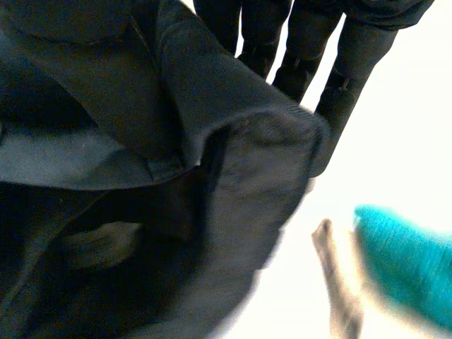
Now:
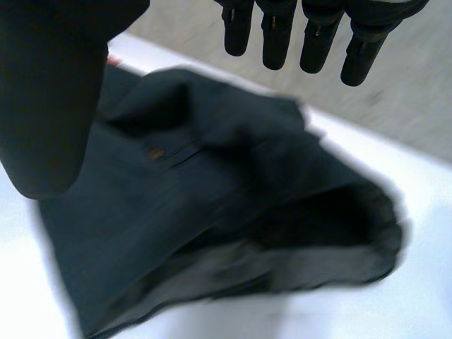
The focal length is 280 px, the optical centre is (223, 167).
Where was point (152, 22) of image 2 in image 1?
out of view
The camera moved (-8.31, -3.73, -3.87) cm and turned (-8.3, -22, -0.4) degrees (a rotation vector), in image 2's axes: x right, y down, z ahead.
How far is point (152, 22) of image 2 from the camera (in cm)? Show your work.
In image 1: out of view, so can't triangulate
Estimated depth ≈ 78.2 cm
